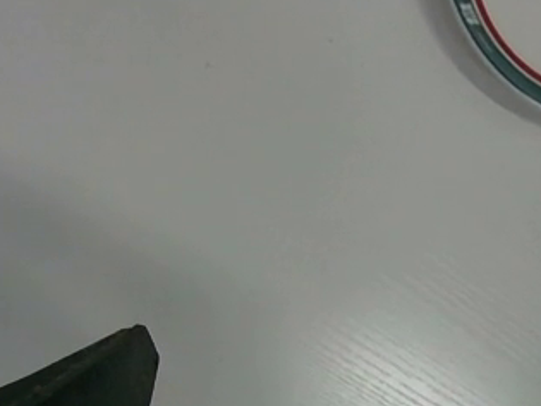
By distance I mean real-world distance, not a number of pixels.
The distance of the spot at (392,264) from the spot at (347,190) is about 4.6 cm.
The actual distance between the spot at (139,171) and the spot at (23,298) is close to 8.1 cm.
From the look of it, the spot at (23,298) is 33.4 cm from the camera.
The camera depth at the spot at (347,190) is 35.8 cm.
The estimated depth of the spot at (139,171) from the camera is 35.1 cm.
